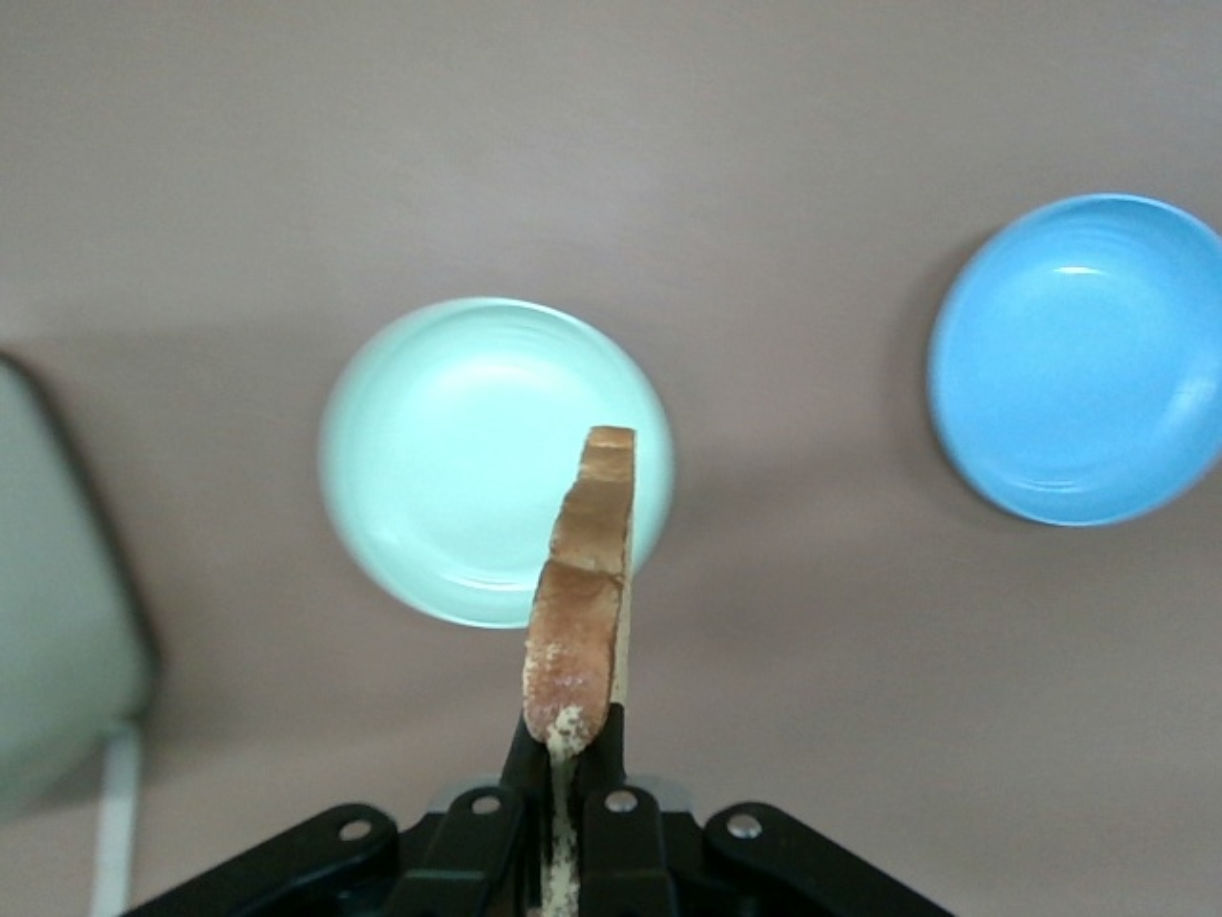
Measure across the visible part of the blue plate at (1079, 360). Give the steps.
Real span: about 19.9 cm
Edge pixels: (1074, 197), (1074, 526)
Span in pixels = 526 - 197 = 329 px
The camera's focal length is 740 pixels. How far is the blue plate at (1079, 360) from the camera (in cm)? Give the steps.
Depth = focal length * real span / span in pixels = 740 * 19.9 / 329 = 44.8 cm
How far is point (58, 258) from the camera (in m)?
0.446
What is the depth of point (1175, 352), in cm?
45.6
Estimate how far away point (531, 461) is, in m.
0.468
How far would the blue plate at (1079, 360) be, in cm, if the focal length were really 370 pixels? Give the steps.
Depth = focal length * real span / span in pixels = 370 * 19.9 / 329 = 22.4 cm
